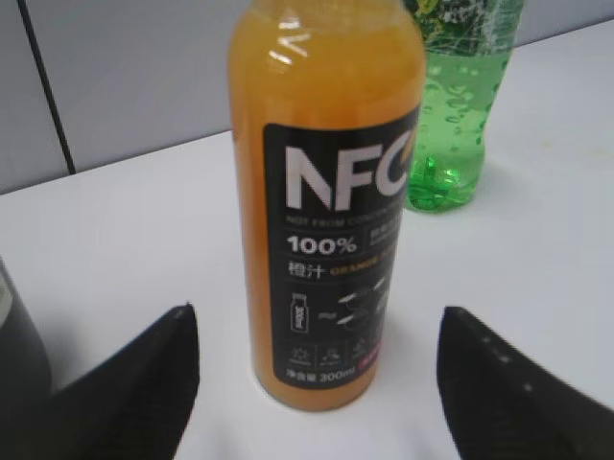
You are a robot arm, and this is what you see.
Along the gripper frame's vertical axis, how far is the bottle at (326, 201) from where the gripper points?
Go 1.3 inches up.
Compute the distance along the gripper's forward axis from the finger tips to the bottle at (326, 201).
The bottle at (326, 201) is 0.6 inches ahead.
